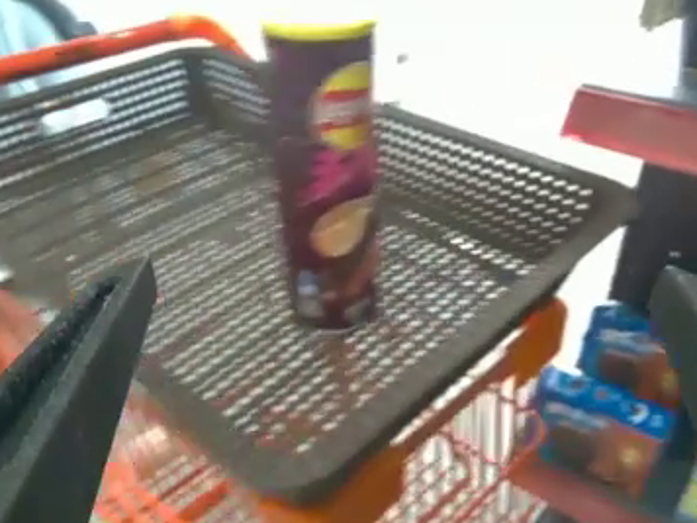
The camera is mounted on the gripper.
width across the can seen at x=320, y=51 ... 2 inches
